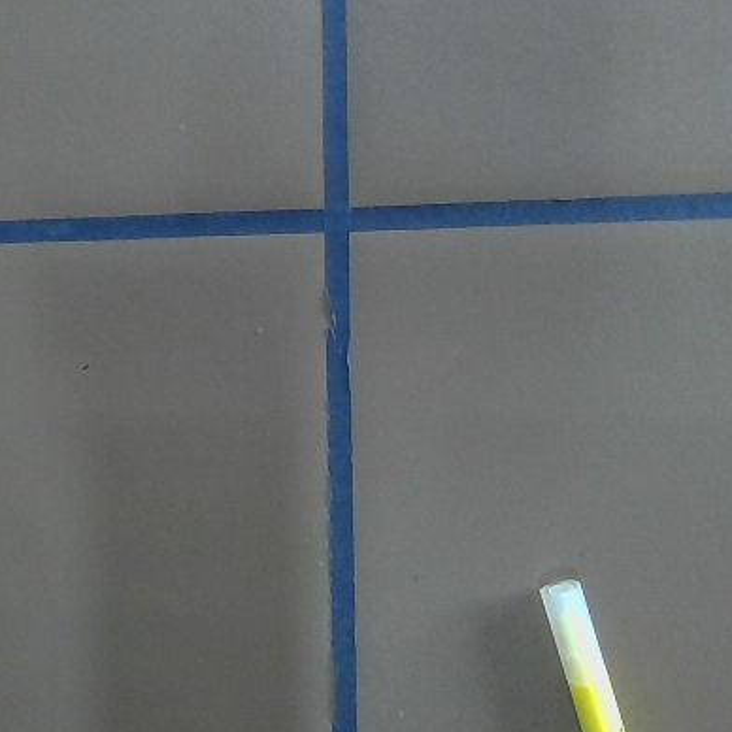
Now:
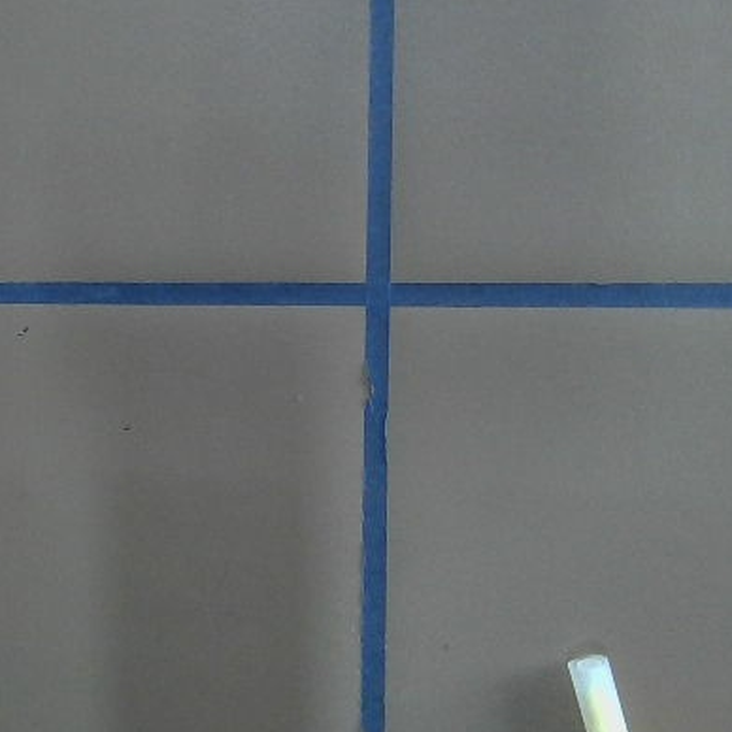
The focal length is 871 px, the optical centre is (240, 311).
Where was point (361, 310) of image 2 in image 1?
[319, 237]
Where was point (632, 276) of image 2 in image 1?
[597, 190]
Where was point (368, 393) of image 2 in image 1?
[330, 322]
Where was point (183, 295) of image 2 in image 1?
[138, 228]
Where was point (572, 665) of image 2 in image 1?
[544, 590]
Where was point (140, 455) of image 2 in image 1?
[99, 394]
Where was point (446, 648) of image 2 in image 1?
[416, 578]
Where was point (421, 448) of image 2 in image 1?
[385, 375]
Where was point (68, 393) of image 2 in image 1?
[24, 334]
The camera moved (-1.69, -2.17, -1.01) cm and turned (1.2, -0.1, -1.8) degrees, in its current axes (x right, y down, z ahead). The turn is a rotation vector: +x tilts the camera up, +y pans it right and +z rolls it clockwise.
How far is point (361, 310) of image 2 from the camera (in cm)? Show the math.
Match in image 1: (319, 237)
Lens distortion: small
Without the rotation = (319, 237) rotated by (-1.2, 0.1, 1.8) degrees = (322, 258)
Parallax in y = 258 - 310 = -52 px
Pixels from centre = 258 - 311 = -53 px
Depth = (focal length · move down - pixels from centre · move ahead) / parallax = (871 · (-2.17) - (-53) · (-1.01)) / (-52) = (-1890.07 - 53.53) / (-52) = -1943.6 / (-52) = 37.4 cm
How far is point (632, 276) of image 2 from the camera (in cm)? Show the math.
Match in image 1: (597, 190)
Lens distortion: small
Without the rotation = (597, 190) rotated by (-1.2, 0.1, 1.8) degrees = (601, 220)
Parallax in y = 220 - 276 = -56 px
Pixels from centre = 220 - 311 = -91 px
Depth = (focal length · move down - pixels from centre · move ahead) / parallax = (871 · (-2.17) - (-91) · (-1.01)) / (-56) = (-1890.07 - 91.91) / (-56) = -1981.98 / (-56) = 35.4 cm
